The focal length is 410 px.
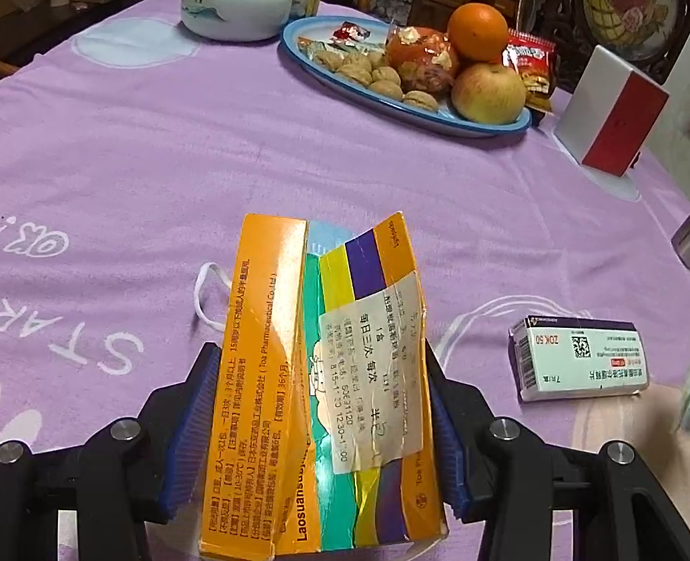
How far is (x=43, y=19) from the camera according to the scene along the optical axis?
3.925ft

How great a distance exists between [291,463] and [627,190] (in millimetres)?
546

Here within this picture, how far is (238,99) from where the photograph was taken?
0.322 m

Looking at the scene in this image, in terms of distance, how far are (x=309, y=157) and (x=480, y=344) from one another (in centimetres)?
17.4

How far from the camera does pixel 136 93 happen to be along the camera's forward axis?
29.3 centimetres

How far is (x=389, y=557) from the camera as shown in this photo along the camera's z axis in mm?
134

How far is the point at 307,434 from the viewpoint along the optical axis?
0.109 meters

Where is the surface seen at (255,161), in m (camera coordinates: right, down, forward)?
(-0.061, -0.081, 0.270)

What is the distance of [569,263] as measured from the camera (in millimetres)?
292

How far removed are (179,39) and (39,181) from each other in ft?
0.928

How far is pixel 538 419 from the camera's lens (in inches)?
7.71

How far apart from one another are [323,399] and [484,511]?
2.37 inches

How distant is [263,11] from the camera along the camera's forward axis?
15.23 inches

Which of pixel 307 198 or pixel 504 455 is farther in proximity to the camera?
pixel 307 198

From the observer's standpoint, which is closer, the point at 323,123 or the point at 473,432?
the point at 473,432

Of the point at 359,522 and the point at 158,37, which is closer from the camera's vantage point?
the point at 359,522

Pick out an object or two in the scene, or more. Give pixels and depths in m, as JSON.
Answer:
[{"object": "white-looped blue face mask", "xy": [209, 293], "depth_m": 0.195}, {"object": "flattened orange medicine box", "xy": [322, 387], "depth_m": 0.118}]

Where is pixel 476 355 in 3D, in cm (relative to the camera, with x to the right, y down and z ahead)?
(7.1, 4.1, 21.3)
